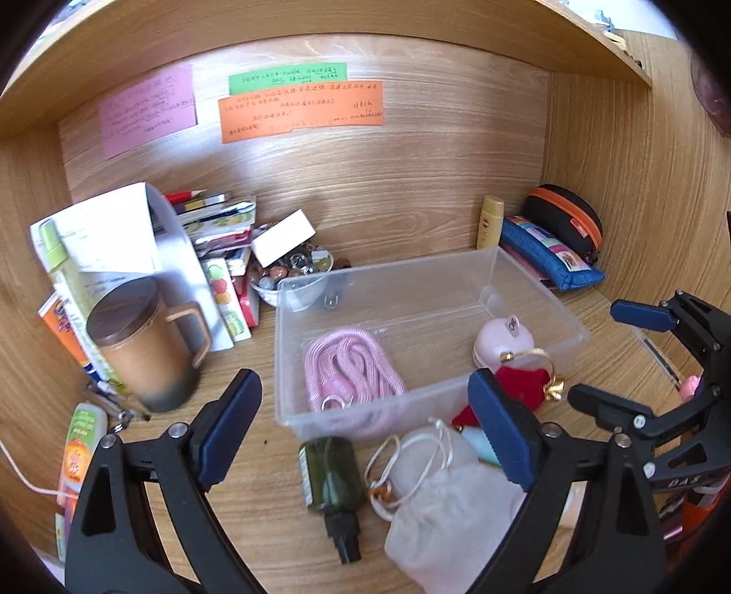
Operator: Please tell me whether point (177, 456) or point (293, 78) is farther from the camera. Answer in a sentence.
Robot: That would be point (293, 78).
Operator: Please tell me whether point (573, 398) or point (243, 411) is farther from the camera. Answer in a sentence.
Robot: That would be point (573, 398).
Operator: Point (243, 411) from point (177, 456), distance? Tell me briefly.
Robot: About 3.6 cm apart.
Operator: What distance is there between point (313, 110) and point (293, 78)? Tell me briefly.
Robot: About 5.2 cm, straight-line.
Operator: Say the depth of point (524, 323). Tell me briefly.
Robot: About 28.4 cm from the camera.
Operator: What's the z-distance of point (313, 110) from the camera? Tell me briefly.
Robot: 29.0 cm.
